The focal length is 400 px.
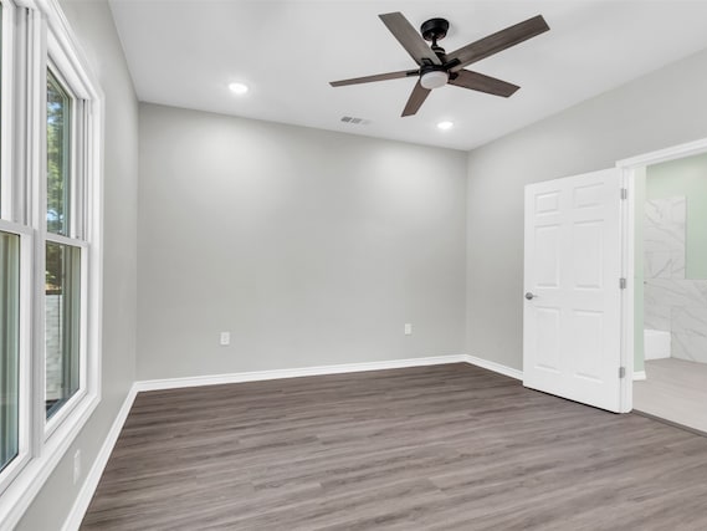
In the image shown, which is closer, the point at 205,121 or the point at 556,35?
the point at 556,35

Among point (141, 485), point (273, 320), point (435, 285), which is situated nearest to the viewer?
point (141, 485)

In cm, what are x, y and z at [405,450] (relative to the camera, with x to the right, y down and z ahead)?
(34, 121, 260)

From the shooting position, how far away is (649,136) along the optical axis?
3252mm

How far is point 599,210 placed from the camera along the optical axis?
11.6 feet

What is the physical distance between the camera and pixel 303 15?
252cm

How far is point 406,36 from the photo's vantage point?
2096 millimetres

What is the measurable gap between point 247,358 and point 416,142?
3.24 meters

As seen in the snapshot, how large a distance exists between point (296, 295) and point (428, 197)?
2090mm

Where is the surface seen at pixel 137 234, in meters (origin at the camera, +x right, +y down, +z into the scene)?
(-2.05, -0.29, 3.71)

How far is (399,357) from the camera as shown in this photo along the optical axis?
15.9 ft

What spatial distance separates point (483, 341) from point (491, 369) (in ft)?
1.17

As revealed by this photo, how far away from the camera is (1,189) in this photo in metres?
1.20

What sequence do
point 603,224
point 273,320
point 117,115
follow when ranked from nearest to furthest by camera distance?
point 117,115, point 603,224, point 273,320

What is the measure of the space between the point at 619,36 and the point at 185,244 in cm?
392

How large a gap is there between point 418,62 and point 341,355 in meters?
3.15

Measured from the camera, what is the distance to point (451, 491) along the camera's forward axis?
2127mm

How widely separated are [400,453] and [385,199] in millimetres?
3009

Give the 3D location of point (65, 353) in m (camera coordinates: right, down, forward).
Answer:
(-1.34, 0.41, 1.82)

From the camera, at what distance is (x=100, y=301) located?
2.10 m

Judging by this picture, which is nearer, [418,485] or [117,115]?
[418,485]

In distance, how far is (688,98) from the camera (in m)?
2.99
